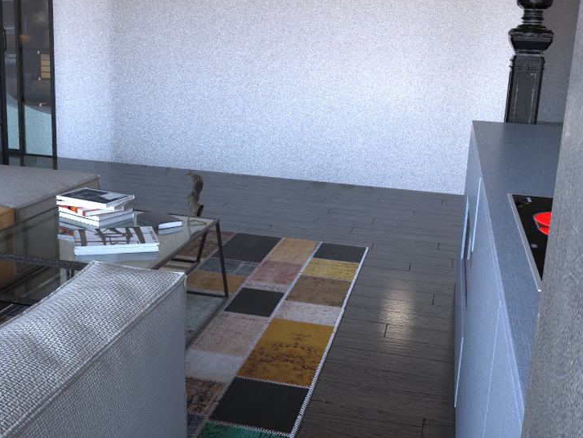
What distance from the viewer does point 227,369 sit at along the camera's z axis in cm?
266

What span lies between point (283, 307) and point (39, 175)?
1650 millimetres

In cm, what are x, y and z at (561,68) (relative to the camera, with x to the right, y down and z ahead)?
(408, -227, 1081)

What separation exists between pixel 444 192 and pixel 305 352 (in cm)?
326

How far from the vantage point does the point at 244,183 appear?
5754mm

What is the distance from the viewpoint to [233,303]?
3.27m

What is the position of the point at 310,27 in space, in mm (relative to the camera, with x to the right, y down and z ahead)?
(155, -1536, 5689)

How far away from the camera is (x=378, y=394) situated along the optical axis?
2.55 metres

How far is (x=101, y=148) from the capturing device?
635 cm

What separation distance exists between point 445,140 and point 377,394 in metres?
3.49

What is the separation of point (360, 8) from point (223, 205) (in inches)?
76.4

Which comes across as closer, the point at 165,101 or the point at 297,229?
the point at 297,229

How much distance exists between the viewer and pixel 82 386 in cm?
129

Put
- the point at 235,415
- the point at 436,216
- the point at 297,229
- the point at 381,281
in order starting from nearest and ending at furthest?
1. the point at 235,415
2. the point at 381,281
3. the point at 297,229
4. the point at 436,216

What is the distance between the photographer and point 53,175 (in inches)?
157

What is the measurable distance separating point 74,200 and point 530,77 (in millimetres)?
2300

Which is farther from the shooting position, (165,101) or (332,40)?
(165,101)

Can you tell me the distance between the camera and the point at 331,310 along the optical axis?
3258mm

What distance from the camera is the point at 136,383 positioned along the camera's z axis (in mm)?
1467

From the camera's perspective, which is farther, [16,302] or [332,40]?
[332,40]

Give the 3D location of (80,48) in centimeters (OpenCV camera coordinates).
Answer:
(-186, -149, 617)

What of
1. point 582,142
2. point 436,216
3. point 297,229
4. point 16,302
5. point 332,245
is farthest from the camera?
point 436,216

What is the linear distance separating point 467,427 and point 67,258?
1.52 m
